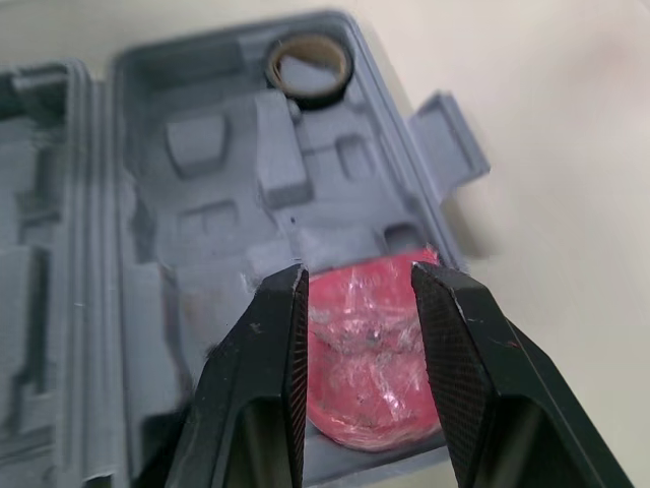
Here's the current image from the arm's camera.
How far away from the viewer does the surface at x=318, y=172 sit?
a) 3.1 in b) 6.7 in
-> b) 6.7 in
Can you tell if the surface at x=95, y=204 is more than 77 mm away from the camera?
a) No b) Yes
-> b) Yes
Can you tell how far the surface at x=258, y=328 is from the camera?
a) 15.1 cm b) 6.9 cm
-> b) 6.9 cm
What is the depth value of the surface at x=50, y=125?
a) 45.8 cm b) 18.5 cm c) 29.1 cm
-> b) 18.5 cm
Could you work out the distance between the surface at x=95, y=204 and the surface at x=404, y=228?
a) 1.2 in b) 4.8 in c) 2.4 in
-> b) 4.8 in
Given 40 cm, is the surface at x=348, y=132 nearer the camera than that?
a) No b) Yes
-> b) Yes
